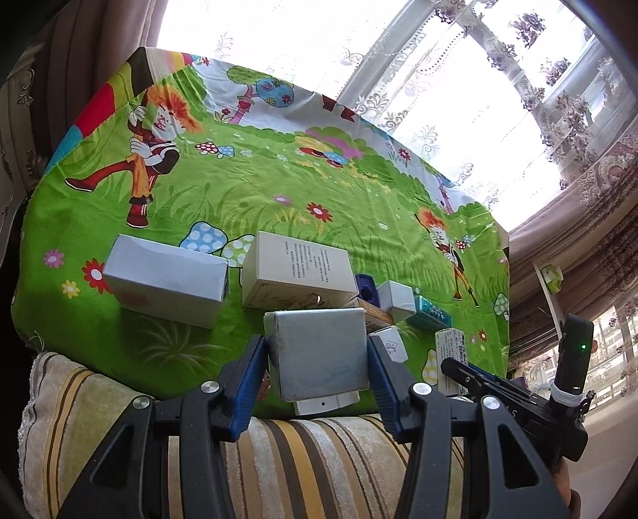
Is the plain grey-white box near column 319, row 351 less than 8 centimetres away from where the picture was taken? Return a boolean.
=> False
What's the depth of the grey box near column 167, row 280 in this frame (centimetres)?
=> 13.7 centimetres.
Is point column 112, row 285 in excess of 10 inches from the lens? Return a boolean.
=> False
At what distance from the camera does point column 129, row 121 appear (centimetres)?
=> 20.5 centimetres.
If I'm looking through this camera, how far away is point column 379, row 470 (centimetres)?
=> 12.6 centimetres.
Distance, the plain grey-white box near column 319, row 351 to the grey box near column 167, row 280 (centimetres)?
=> 10.6 centimetres.
